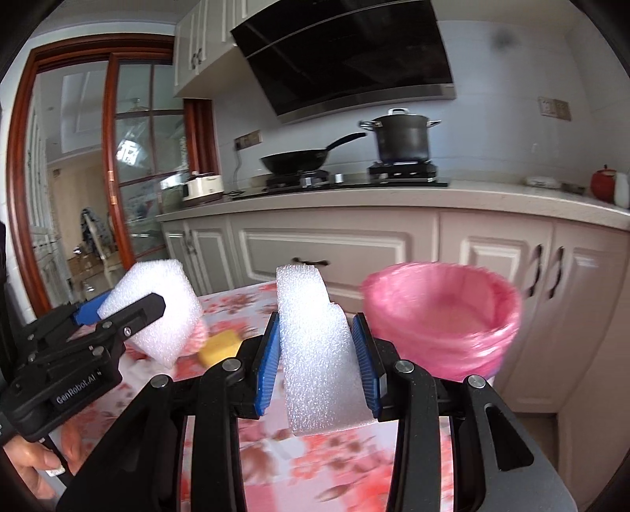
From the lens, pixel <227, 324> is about 43.9 cm away.
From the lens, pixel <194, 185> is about 133.4 cm away.
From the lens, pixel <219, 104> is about 148.0 cm away.
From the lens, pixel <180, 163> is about 154.7 cm away.
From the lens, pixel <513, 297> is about 26.2 cm away.
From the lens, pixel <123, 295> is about 14.5 cm away.
